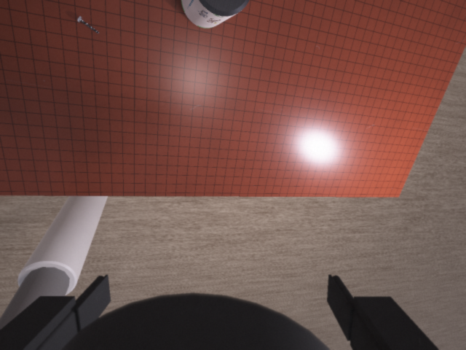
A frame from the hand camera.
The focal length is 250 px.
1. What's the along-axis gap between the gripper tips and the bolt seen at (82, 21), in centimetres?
24.6 centimetres ahead.
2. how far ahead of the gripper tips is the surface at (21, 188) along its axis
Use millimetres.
Around 268 millimetres to go.
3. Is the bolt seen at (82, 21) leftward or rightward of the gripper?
That's left.
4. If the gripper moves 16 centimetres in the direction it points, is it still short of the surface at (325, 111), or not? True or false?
True
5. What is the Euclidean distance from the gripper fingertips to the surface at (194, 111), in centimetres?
It measures 34.0 centimetres.
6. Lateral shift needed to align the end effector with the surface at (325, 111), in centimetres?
Probably 17.7 centimetres to the right.
